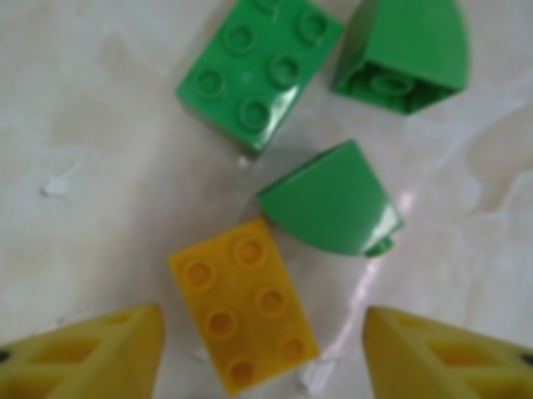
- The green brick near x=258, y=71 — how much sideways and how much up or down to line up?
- You'd go 2 mm left and 64 mm up.
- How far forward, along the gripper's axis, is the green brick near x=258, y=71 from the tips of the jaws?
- Looks like 36 mm.
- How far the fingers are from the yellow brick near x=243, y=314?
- Roughly 7 mm.
